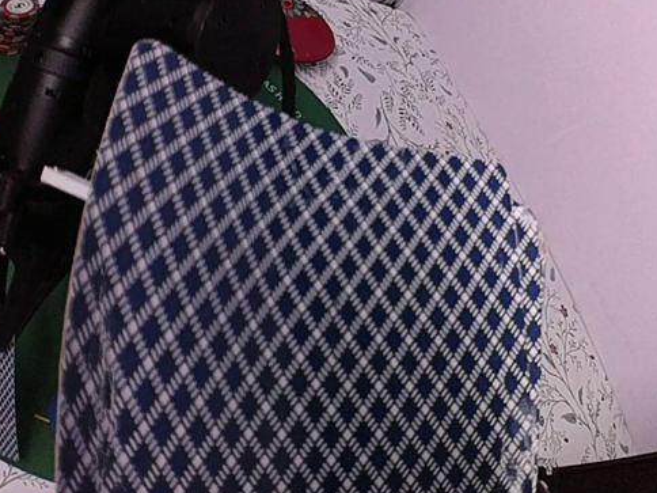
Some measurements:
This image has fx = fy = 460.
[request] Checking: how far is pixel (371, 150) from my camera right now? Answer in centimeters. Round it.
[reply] 7
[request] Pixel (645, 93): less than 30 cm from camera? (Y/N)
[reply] N
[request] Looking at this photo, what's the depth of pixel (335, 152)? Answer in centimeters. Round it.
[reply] 6
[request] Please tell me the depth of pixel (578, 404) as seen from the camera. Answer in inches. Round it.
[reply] 19
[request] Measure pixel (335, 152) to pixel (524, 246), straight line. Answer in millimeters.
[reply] 32
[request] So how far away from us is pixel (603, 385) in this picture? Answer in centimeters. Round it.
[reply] 53
